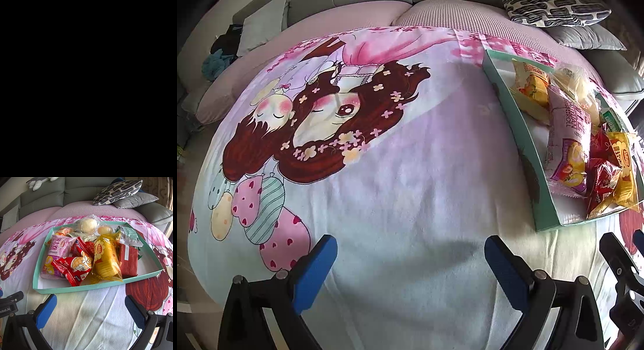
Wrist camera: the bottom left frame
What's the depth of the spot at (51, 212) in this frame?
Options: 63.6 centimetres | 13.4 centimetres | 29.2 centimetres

63.6 centimetres

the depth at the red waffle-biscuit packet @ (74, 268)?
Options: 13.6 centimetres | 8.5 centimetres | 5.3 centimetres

13.6 centimetres

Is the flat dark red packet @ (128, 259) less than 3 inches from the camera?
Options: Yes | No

No

